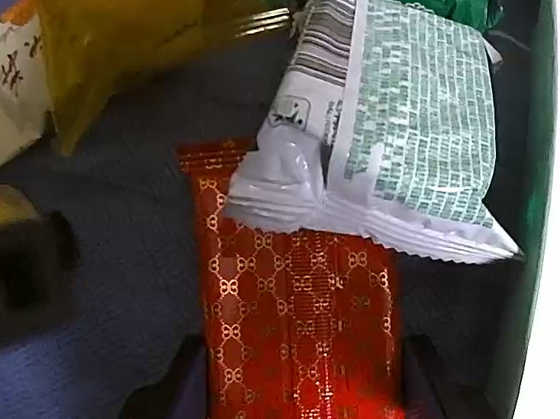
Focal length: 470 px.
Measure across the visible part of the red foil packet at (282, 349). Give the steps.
Real size ≈ 4.5 cm
Edge pixels: (209, 354), (398, 342)
Size in pixels = √((398 - 209)² + (354 - 342)²) = 189 px
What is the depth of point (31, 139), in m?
0.131
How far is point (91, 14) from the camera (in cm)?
9.2
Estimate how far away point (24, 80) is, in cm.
13.0
